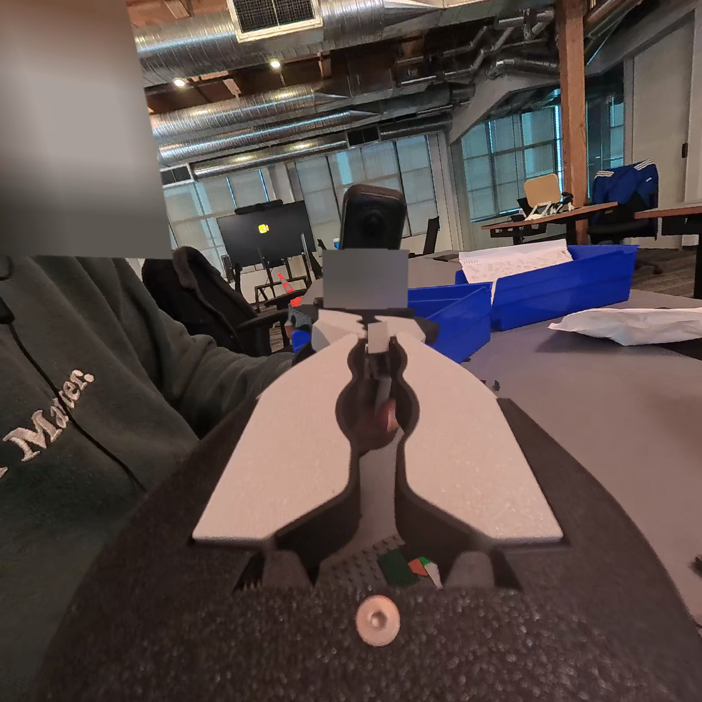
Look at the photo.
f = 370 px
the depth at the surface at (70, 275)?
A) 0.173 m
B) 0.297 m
B
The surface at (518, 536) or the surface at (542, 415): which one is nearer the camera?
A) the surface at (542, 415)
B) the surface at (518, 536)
B
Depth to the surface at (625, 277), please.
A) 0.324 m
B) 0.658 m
B
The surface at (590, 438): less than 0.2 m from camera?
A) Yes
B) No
B
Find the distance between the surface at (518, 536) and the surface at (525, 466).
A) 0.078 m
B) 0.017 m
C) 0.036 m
B
